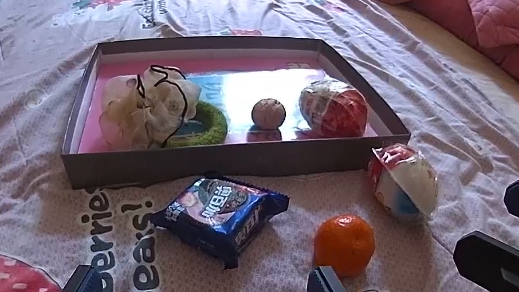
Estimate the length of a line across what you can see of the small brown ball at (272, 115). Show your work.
Actual size ≈ 3.2 cm
Endpoints: (251, 115), (286, 115)
Size in the image = 286 - 251 = 35 px
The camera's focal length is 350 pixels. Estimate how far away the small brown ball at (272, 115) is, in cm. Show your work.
Depth = focal length × actual size / size in the image = 350 × 3.2 / 35 = 32.0 cm
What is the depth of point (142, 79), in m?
0.29
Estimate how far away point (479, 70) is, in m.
0.54
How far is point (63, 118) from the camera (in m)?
0.34
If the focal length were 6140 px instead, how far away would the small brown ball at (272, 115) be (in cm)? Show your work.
Depth = focal length × actual size / size in the image = 6140 × 3.2 / 35 = 561.4 cm
